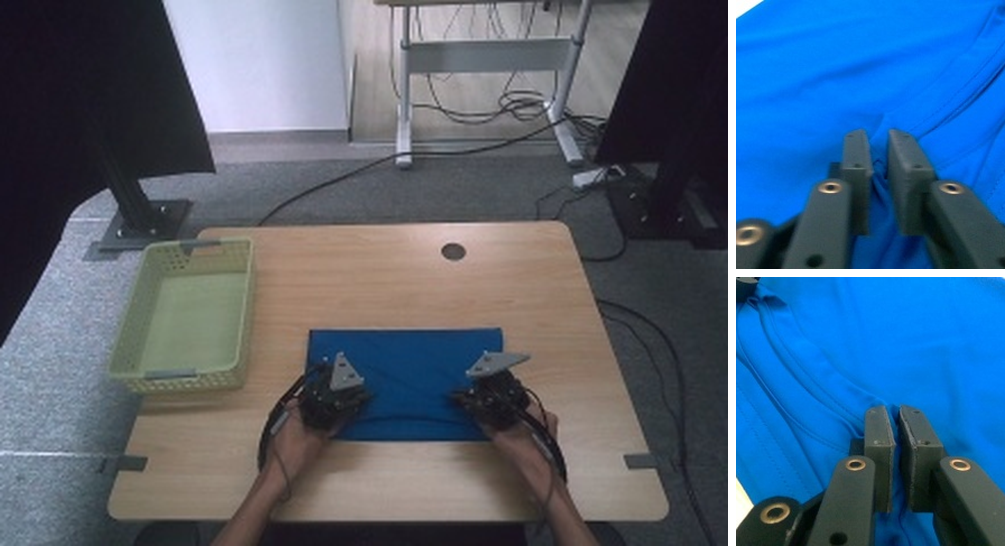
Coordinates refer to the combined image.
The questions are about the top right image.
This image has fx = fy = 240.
Q1. Which sits closer to the camera, the blue cloth at (785, 83) or the surface at (992, 204), in this frame? Tell me briefly.
A1. Looks like the surface at (992, 204).

Q2. Which sits closer to the camera, the surface at (881, 198) or the surface at (820, 40), in this frame? Tell me briefly.
A2. Looks like the surface at (881, 198).

Q3. Which sits closer to the camera, the surface at (795, 128) or the surface at (743, 44), in this frame? Tell me briefly.
A3. Looks like the surface at (795, 128).

Q4. Which sits closer to the camera, the surface at (983, 192) or the surface at (876, 58), in this frame? Tell me briefly.
A4. Looks like the surface at (983, 192).

Q5. Distance from the surface at (820, 40) to the surface at (795, 128)? Measure in inches. Tell me briefly.
A5. 2.8 inches

Q6. distance from the surface at (881, 198) to the blue cloth at (785, 83)? Measure in inches. Tell me briefly.
A6. About 3.2 inches, straight-line.

